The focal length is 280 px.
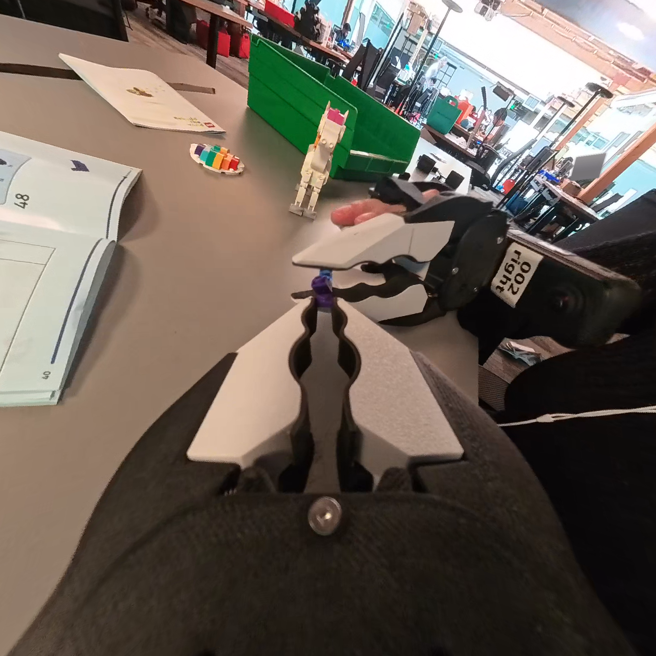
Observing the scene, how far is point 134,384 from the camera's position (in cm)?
14.9

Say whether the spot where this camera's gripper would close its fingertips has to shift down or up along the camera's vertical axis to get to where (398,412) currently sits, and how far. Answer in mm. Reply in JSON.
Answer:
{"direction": "down", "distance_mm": 38}

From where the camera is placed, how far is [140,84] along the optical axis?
1.313 feet

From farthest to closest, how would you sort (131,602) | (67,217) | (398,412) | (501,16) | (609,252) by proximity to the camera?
(501,16) > (609,252) > (67,217) > (398,412) > (131,602)

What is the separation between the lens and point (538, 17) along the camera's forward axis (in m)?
4.251

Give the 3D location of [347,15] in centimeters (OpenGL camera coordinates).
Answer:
(36.1, 563.8, -497.2)

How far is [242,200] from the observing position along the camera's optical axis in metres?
0.312

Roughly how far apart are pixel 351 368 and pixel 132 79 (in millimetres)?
560

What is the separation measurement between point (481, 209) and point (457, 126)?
4.884 meters

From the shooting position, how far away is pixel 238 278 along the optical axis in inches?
9.11

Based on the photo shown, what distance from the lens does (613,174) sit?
4.354 metres

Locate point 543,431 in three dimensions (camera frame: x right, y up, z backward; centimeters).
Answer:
(17.6, -8.4, -22.5)

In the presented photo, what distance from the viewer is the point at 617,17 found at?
145.37 inches

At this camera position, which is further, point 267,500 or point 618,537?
point 618,537

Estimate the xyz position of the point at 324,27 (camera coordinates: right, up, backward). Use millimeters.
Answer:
(-41, 3812, -3491)

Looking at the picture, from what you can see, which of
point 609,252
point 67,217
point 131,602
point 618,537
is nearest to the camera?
point 131,602

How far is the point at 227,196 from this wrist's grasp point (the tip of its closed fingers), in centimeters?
23.0

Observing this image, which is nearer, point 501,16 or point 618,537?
point 618,537

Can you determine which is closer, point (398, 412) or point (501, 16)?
point (398, 412)

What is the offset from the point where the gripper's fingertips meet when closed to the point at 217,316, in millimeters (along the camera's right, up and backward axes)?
(-80, -7, -46)

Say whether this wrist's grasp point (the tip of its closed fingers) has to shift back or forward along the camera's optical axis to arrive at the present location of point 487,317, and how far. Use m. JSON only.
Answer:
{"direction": "forward", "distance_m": 0.168}

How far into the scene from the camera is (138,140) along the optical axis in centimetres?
30.8

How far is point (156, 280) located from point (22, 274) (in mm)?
65

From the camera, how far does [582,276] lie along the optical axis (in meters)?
0.153

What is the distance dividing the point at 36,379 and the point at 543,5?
268.35 inches

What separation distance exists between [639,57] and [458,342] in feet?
21.647

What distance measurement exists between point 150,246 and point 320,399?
6.96 inches
